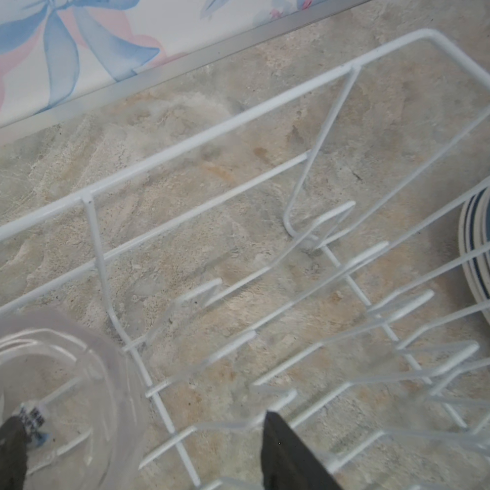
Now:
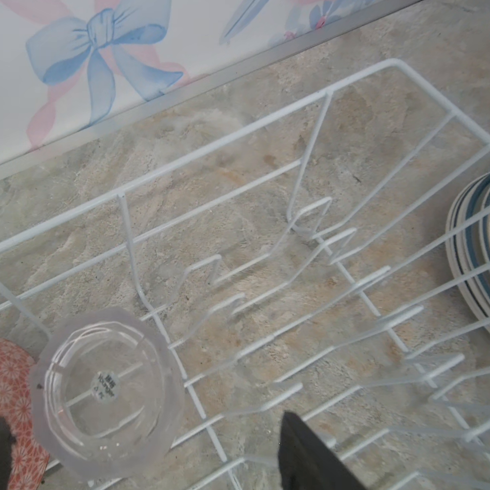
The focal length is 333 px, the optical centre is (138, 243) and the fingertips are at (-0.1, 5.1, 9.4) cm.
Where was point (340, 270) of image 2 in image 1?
[348, 284]
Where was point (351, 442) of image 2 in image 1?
out of view
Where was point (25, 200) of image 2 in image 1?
out of view
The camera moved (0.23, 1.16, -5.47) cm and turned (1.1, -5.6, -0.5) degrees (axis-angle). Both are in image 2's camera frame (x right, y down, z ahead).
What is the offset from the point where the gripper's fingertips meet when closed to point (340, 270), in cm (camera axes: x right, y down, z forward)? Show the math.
In image 1: (348, 284)
Lens distortion: small
Corrected for the turn = (348, 284) rotated by (-1.1, 5.6, 0.5) degrees = (397, 296)
Shift in x = 397 - 340 = 57 px
Pixels from centre = 397 - 138 = 259 px
Depth = (focal length · move right - pixels from centre · move ahead) / shift = (333 · 0.23 - 259 · (-5.47)) / 57 = (76.59 - (-1416.73)) / 57 = 1493.32 / 57 = 26.2 cm
Right of the camera = (x - centre x) · depth / focal length = (340 - 138) · 26.2 / 333 = 15.9 cm
Down from the camera = (y - centre y) · depth / focal length = (270 - 243) · 26.2 / 333 = 2.1 cm
Offset = (right, down, depth) - fingertips = (15.9, 2.1, 26.2) - (-0.1, 5.1, 9.4) = (16.0, -3.0, 16.8) cm
Between the fingers? no
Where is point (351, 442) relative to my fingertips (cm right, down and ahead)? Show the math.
In image 1: out of view, so can't triangulate
Depth ≈ 23.0 cm
Right of the camera ≈ 14.8 cm
Down from the camera ≈ 12.8 cm
Offset = (right, down, depth) - fingertips = (14.8, 12.8, 23.0) - (-0.1, 5.1, 9.4) = (14.9, 7.7, 13.6) cm
Between the fingers? no
